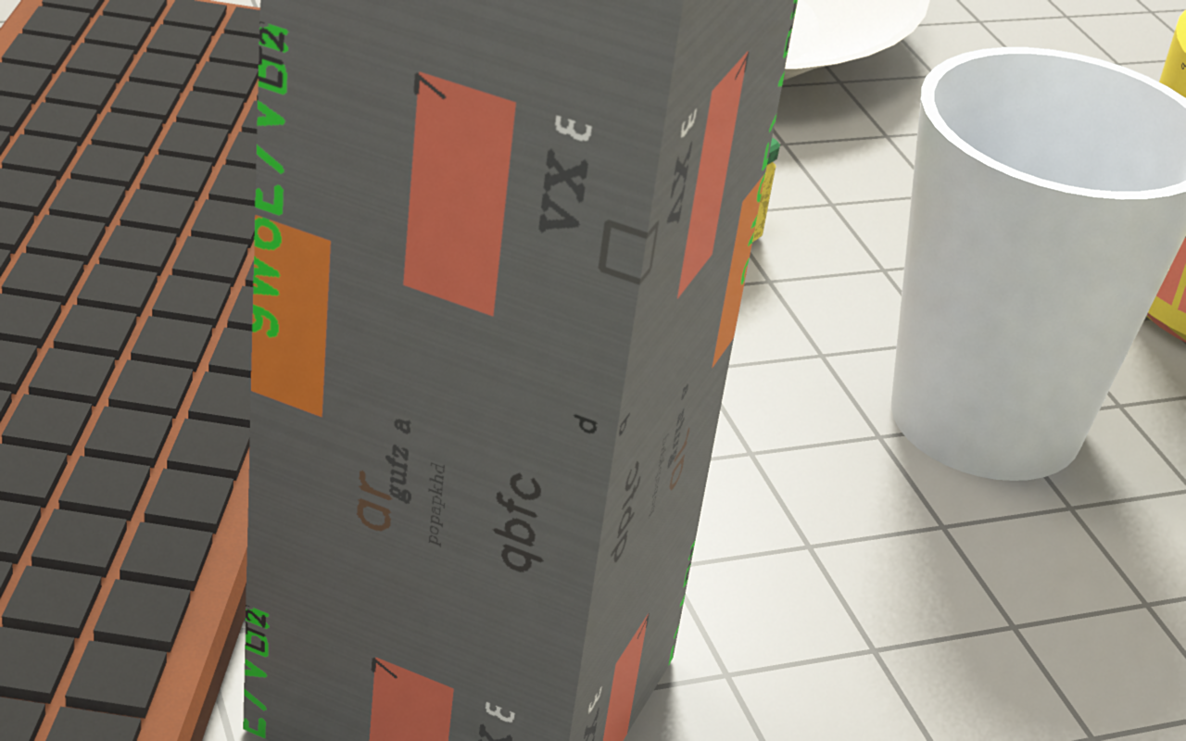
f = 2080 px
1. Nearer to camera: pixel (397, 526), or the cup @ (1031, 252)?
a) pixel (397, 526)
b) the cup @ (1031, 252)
a
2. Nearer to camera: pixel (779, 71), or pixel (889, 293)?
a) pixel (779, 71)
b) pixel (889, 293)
a
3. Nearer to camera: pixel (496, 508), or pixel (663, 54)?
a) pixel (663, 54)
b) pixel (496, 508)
a
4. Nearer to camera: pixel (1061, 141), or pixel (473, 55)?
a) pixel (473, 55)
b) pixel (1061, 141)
a
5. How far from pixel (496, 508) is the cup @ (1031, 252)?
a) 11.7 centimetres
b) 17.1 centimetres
b
